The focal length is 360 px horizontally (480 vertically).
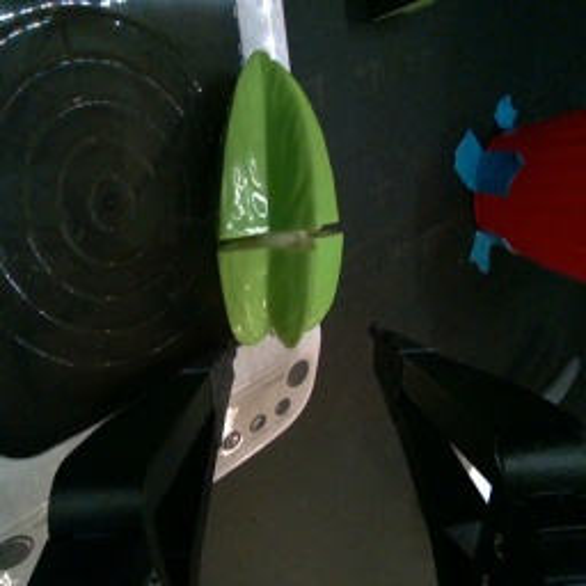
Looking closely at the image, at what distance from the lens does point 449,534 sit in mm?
100

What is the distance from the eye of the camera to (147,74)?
129 millimetres

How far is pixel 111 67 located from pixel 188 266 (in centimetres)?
6.0

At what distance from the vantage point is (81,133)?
0.399 feet

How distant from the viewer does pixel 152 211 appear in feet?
0.451

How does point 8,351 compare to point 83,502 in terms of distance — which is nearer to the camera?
point 83,502

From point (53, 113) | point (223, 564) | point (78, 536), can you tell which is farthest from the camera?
point (223, 564)

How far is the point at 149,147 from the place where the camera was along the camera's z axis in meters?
0.133

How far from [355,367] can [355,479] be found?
68 millimetres

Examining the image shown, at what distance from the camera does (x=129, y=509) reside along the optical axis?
0.069 meters

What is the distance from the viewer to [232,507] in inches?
8.36

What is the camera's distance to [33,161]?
116 mm

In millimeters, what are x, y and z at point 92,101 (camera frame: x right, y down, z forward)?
(-69, -50, 122)

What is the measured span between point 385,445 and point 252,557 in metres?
0.113

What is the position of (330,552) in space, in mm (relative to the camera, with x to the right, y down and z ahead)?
(27, 143, 263)

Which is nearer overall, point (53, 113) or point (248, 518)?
point (53, 113)

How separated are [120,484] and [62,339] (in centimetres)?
8.0

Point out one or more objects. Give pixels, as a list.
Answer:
- starfruit (280, 207)
- stove (264, 408)
